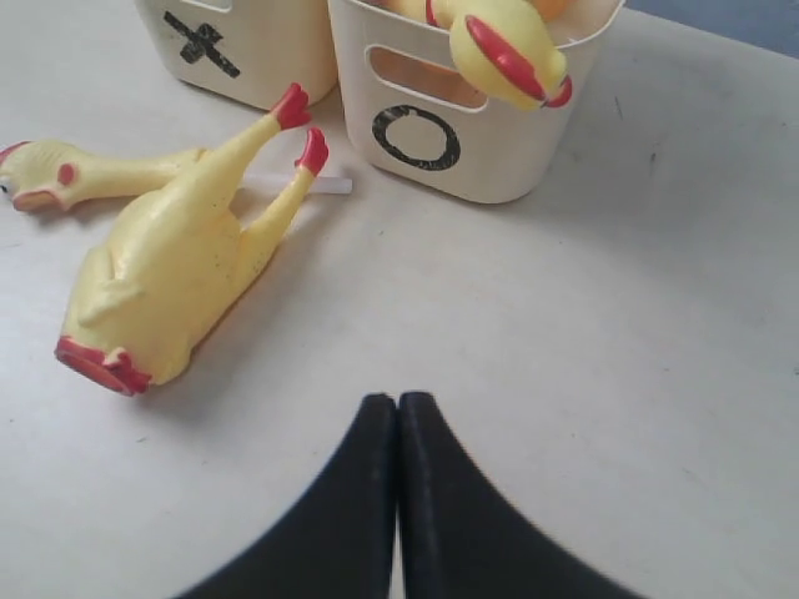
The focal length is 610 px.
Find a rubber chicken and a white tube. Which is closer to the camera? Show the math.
Rubber chicken: pixel (176, 261), depth ~ 33.9 cm
White tube: pixel (265, 181), depth ~ 45.4 cm
Comparison: 33.9 < 45.4
Closer to the camera: rubber chicken
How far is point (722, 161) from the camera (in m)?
0.477
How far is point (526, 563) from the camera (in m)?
0.065
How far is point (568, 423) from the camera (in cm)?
36.3
